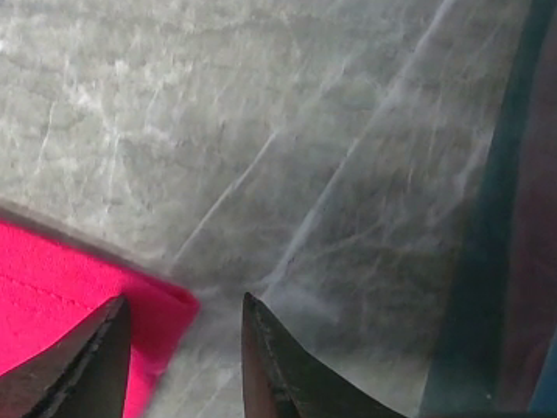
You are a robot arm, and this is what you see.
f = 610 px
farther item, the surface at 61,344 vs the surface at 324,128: the surface at 324,128
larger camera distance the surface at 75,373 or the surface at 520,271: the surface at 520,271
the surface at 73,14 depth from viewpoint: 5 in
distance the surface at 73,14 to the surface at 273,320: 3 in
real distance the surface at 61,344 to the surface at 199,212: 2 in
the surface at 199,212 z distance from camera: 6 in
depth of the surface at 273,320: 5 in
